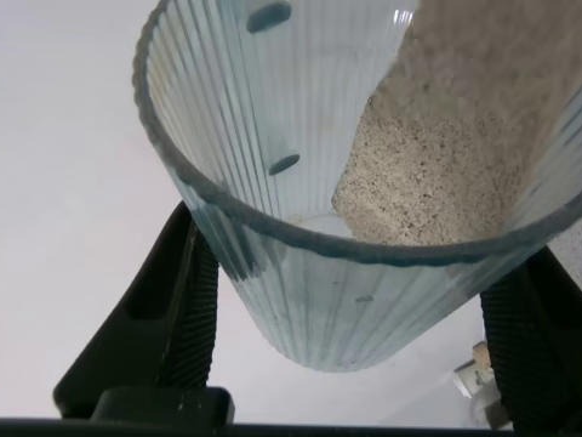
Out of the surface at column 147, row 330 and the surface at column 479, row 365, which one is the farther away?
the surface at column 479, row 365
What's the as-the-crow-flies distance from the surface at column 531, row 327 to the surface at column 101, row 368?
approximately 8.4 cm
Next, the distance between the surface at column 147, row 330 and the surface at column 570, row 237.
approximately 40.3 cm
